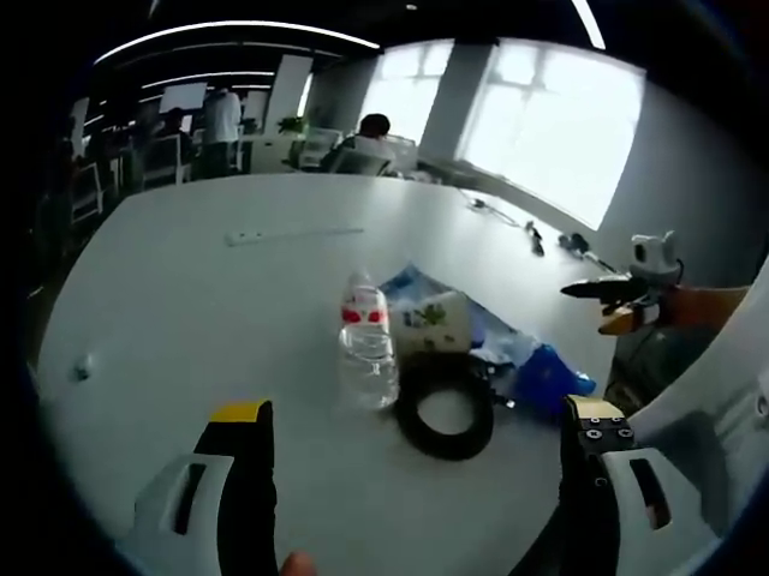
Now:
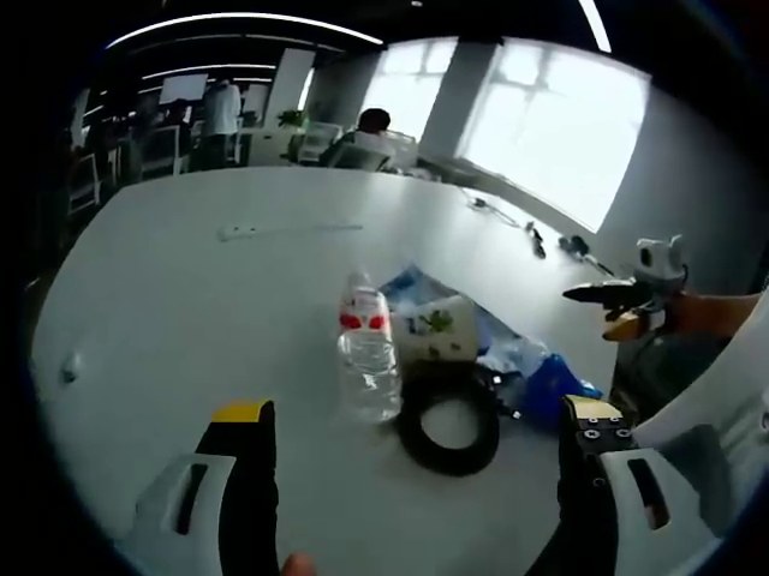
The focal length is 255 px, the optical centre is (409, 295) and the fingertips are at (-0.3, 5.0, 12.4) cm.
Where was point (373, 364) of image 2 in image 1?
[372, 354]
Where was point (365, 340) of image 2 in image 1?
[365, 332]
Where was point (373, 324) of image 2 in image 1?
[372, 318]
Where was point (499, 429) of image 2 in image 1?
[493, 416]
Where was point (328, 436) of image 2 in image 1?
[331, 421]
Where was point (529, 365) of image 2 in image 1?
[521, 355]
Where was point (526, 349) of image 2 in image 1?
[519, 341]
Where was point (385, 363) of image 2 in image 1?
[383, 352]
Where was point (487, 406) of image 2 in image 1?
[481, 395]
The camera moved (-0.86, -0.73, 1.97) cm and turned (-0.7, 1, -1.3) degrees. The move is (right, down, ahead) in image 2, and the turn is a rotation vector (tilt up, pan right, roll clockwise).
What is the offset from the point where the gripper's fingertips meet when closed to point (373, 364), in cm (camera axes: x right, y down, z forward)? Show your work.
Match in image 1: (372, 354)
Lens distortion: too large to triangulate
Depth ≈ 19.4 cm
Right of the camera ≈ -2.8 cm
Down from the camera ≈ 5.4 cm
Offset = (right, down, depth) - fingertips = (-2.8, 5.4, 19.4) - (-0.3, 5.0, 12.4) = (-2.5, 0.4, 7.0) cm
Between the fingers? no
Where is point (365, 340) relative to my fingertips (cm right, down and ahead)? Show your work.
Match in image 1: (365, 332)
Lens distortion: small
Without the rotation = (365, 332) rotated by (0.7, -1, 1.3) degrees = (360, 328)
Parallax in y = 328 - 340 = -12 px
Pixels from centre = 328 - 295 = 33 px
Depth = (focal length · move down - pixels from centre · move ahead) / parallax = (255 · (-0.73) - 33 · 1.97) / (-12) = (-186.15 - 65.01) / (-12) = -251.16 / (-12) = 20.9 cm
Right of the camera = (x - centre x) · depth / focal length = (365 - 409) · 20.9 / 255 = -3.6 cm
Down from the camera = (y - centre y) · depth / focal length = (340 - 295) · 20.9 / 255 = 3.7 cm
Offset = (right, down, depth) - fingertips = (-3.6, 3.7, 20.9) - (-0.3, 5.0, 12.4) = (-3.3, -1.3, 8.5) cm
Between the fingers? no
